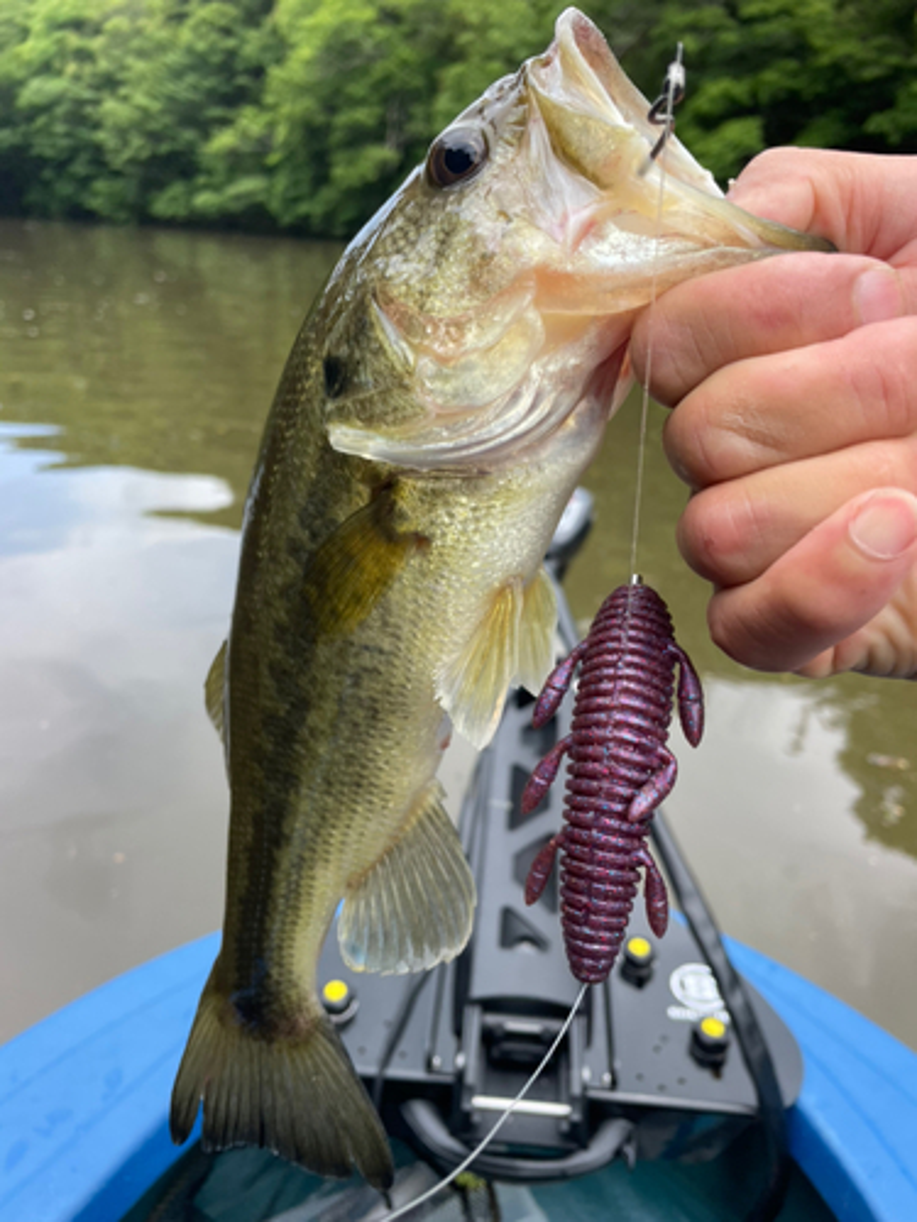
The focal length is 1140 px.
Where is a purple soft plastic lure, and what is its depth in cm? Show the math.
Position in the image: (615, 771)
Edges: (585, 981), (639, 585)
Size in pixels = √((639 − 585)² + (981 − 585)²) = 400 px
True size ≈ 9.3 cm
Distance = focal length × true size ÷ size in pixels = 1140 × 9.3 ÷ 400 = 26.5 cm
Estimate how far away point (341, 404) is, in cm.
31.2
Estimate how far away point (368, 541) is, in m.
0.31
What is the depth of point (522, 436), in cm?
30.1
